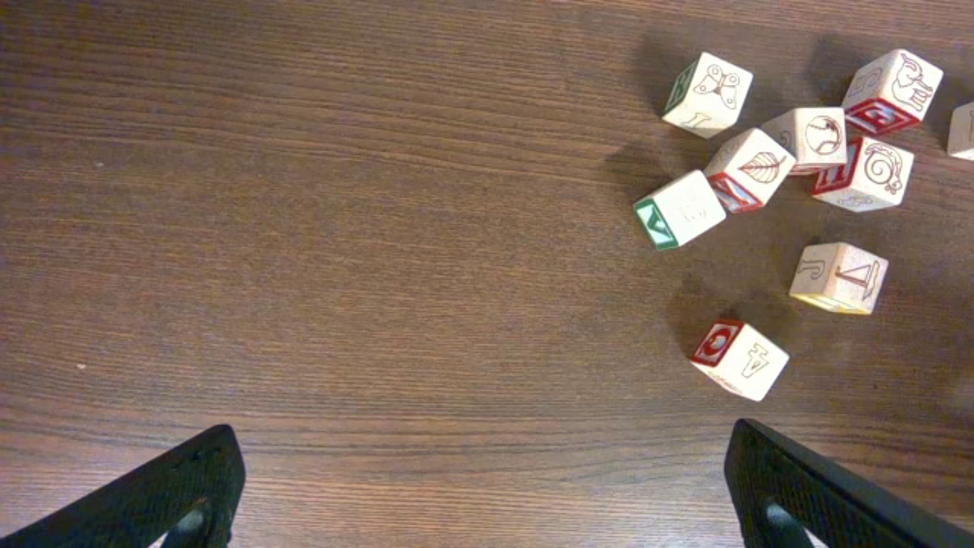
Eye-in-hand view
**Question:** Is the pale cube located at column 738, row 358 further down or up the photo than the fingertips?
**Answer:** In the photo, the pale cube located at column 738, row 358 appears further up.

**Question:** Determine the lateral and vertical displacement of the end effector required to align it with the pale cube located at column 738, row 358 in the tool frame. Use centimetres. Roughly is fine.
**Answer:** It's 13 centimeters to the right and 8 centimeters down.

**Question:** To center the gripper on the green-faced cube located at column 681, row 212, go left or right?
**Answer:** For the green-faced cube located at column 681, row 212, it's right.

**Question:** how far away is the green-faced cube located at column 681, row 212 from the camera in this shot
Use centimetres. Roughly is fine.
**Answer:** 25 centimeters or so.

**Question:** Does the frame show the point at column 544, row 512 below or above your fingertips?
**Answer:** The point at column 544, row 512 appears below the fingertips in the frame.

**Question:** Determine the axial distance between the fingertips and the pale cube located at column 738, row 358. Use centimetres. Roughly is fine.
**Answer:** 14 centimeters in the pointing direction.

